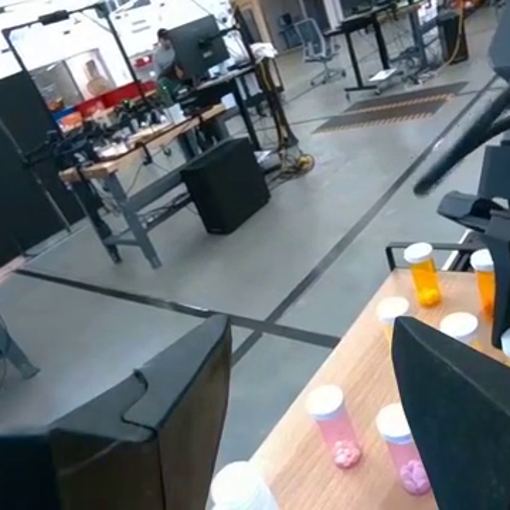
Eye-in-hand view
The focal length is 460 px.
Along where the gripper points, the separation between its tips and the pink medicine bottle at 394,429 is 12.9 centimetres.
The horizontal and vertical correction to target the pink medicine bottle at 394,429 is 5.9 centimetres right and 13.7 centimetres down.
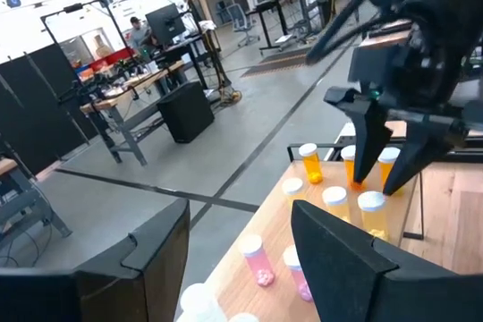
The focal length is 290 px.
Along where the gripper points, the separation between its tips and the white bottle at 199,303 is 11.9 centimetres.
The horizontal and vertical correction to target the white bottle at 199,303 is 3.1 centimetres left and 16.7 centimetres down.
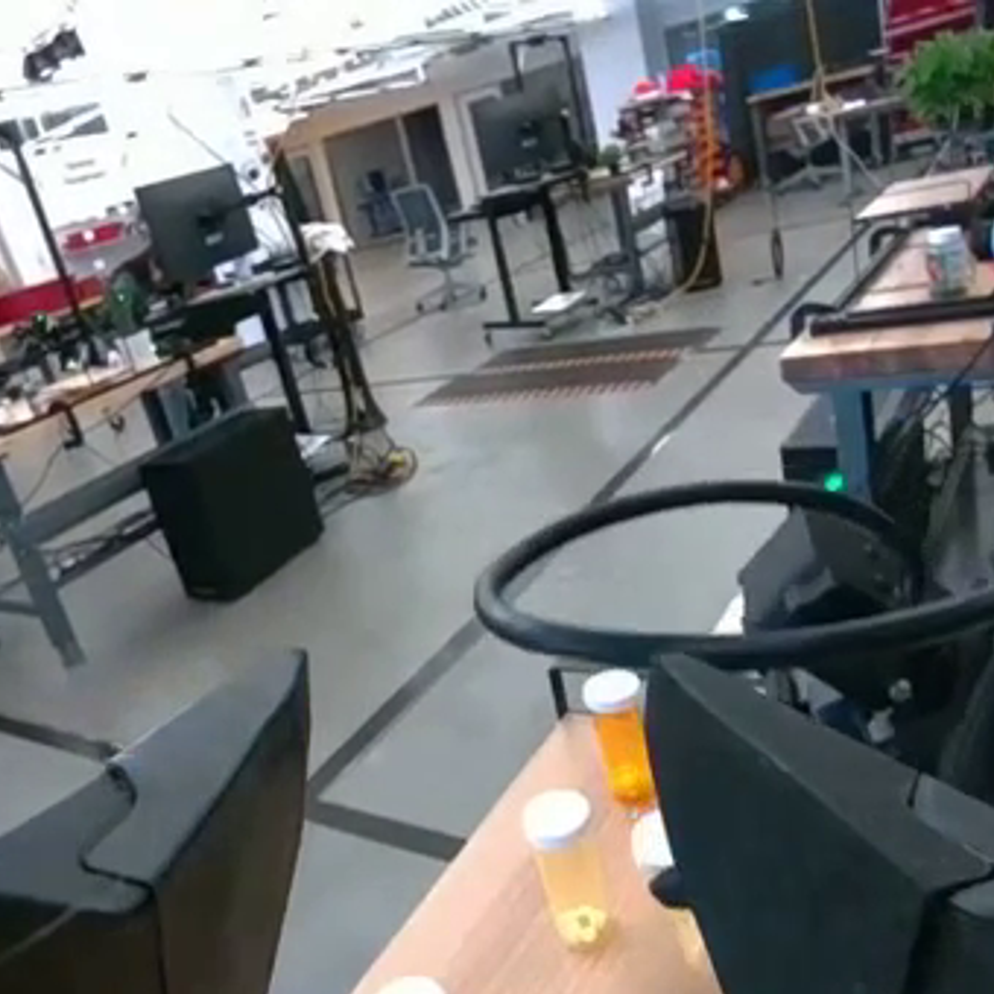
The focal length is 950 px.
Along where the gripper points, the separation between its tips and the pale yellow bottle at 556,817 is 21.8 centimetres.
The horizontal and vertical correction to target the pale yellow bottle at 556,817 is 4.7 centimetres right and 17.8 centimetres down.
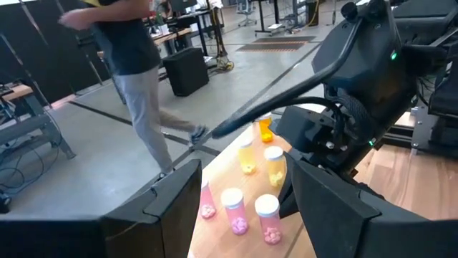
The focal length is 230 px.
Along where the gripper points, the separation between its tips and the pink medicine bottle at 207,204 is 17.1 centimetres.
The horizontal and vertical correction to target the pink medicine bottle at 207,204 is 4.2 centimetres left and 15.1 centimetres down.
